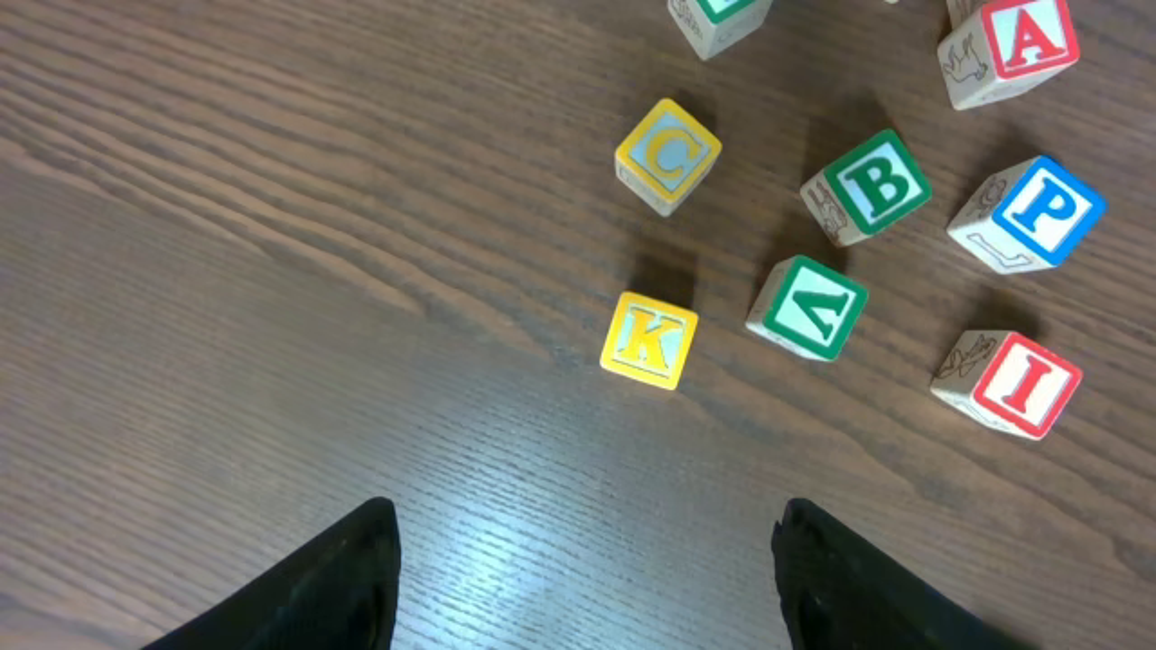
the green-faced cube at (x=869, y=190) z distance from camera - 21.3 centimeters
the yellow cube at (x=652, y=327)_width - 2.9 centimeters
